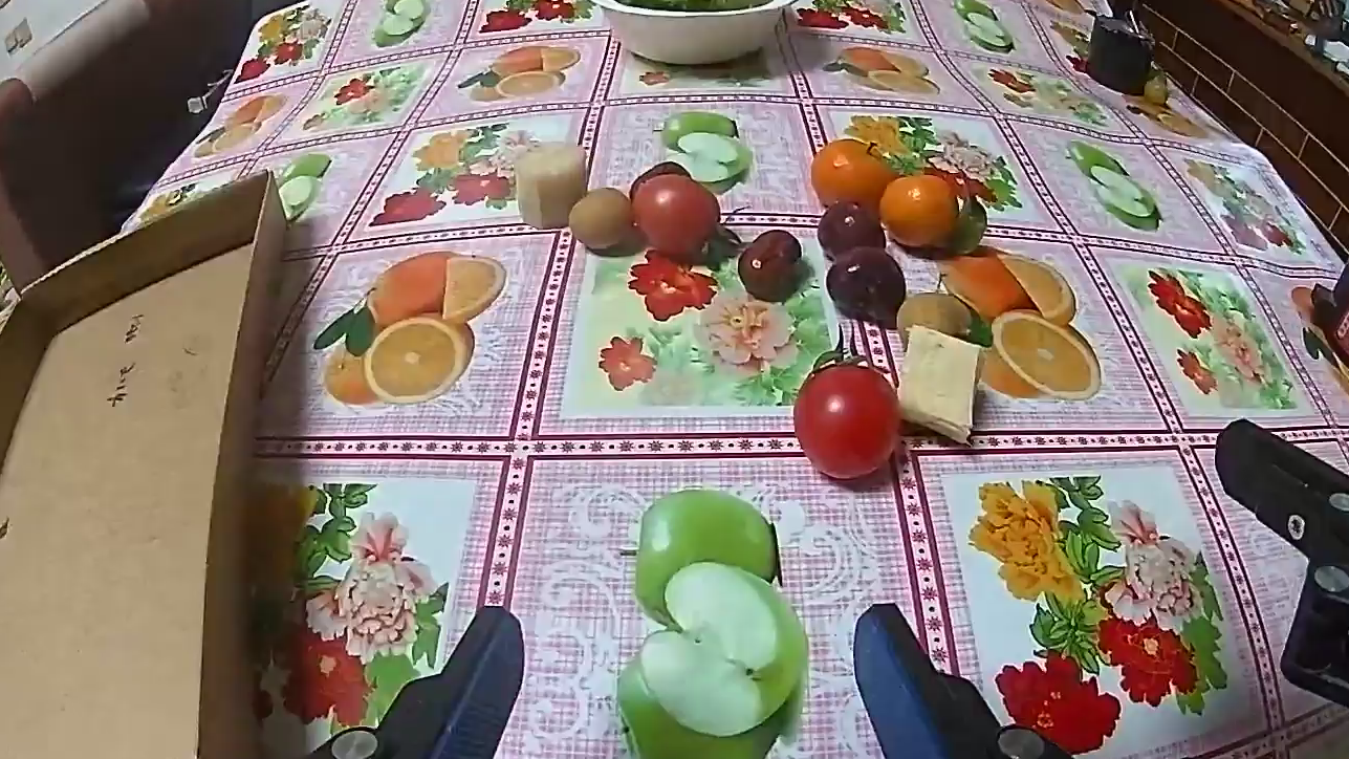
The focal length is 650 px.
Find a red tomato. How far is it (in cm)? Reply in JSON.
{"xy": [844, 407], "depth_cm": 17.7}
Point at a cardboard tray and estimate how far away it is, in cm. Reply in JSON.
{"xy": [133, 468], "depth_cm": 19.4}
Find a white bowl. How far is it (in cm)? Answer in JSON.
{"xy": [669, 38], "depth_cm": 33.4}
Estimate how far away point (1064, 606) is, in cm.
16.3
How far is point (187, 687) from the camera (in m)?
0.148
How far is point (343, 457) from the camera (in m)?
0.204
